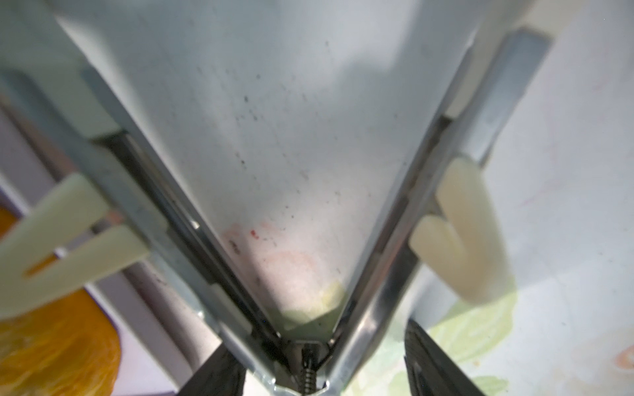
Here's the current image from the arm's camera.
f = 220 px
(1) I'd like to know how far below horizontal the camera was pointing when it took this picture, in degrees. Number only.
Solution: 66
